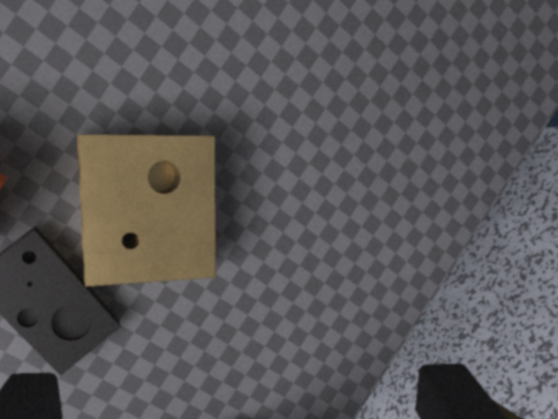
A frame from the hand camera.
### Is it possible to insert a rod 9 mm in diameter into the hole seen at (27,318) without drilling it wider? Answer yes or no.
Yes

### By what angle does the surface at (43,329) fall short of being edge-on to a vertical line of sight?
90°

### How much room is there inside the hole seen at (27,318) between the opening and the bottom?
7 mm

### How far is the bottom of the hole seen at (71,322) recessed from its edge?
6 mm

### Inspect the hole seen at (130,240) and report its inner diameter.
13 mm

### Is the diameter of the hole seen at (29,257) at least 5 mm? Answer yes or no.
Yes

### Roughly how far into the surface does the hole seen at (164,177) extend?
25 mm

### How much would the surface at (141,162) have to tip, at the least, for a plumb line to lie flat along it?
90°

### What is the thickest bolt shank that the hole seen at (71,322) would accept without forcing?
30 mm

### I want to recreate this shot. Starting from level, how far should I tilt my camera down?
68°

